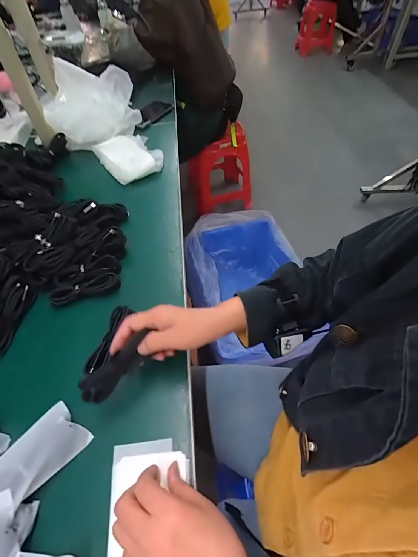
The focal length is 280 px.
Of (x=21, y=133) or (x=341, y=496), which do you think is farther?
(x=21, y=133)

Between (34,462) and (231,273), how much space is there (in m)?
1.138

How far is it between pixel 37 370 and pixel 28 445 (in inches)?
7.15

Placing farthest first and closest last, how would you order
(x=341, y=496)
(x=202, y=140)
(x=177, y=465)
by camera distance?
(x=202, y=140) → (x=177, y=465) → (x=341, y=496)

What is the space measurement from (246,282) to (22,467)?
117.1 cm

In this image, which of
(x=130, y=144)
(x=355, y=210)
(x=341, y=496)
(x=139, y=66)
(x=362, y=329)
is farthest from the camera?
(x=355, y=210)

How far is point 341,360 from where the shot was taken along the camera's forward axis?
220mm

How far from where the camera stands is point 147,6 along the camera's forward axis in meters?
0.892

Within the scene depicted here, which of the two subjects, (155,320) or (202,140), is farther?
(202,140)

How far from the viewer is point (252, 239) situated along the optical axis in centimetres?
130.6

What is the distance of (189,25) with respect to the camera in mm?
909

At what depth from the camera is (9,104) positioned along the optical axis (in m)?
0.763

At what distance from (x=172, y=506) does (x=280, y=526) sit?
0.119 metres

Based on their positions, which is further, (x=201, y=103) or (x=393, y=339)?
(x=201, y=103)

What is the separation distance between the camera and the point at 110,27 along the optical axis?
3.546 feet

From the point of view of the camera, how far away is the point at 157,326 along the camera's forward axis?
0.333m

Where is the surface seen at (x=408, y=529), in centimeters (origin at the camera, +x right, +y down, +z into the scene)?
(10.0, 12.7, 14.2)

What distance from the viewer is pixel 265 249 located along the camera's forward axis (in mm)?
1328

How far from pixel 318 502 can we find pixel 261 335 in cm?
19.6

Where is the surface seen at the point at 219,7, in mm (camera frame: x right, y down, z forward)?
(54, -1407, 1460)

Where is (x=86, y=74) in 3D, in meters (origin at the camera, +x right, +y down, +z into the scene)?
(-0.316, -0.527, 0.726)

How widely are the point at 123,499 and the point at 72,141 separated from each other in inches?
29.68

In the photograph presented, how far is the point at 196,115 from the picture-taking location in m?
1.212
